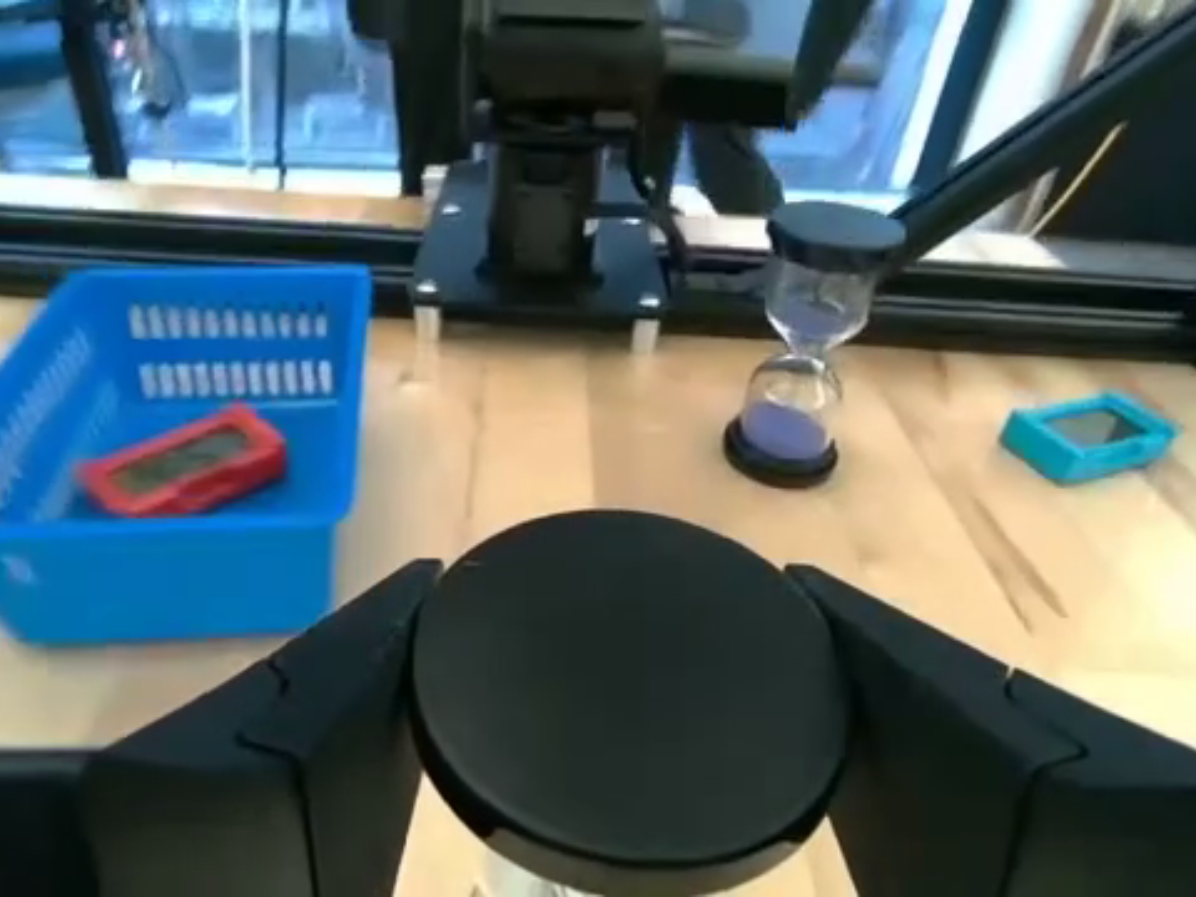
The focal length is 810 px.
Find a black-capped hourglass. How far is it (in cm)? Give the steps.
Position in the image: (601, 678)
Edges: (414, 702), (848, 702)
Size in pixels = 848 - 414 = 434 px
Real size ~ 4.3 cm
Distance = focal length * real size / size in pixels = 810 * 4.3 / 434 = 8.0 cm
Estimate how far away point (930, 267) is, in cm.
45.6
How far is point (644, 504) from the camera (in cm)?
30.3
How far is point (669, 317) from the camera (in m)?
0.403
